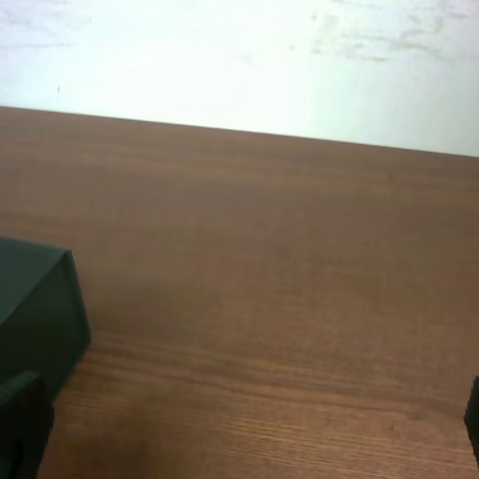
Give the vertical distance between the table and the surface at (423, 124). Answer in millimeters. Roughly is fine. 37
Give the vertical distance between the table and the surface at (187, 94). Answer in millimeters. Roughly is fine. 45
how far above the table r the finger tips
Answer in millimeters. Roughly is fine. 162
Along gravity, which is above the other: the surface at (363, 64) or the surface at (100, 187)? surface at (363, 64)
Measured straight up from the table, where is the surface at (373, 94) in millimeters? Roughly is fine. 70
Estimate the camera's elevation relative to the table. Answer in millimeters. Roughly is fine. 246
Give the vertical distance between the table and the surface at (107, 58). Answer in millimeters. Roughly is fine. 84
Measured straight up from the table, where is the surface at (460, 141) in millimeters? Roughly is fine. 20
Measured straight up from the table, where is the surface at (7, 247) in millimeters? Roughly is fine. 84
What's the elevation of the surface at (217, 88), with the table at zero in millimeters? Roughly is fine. 58
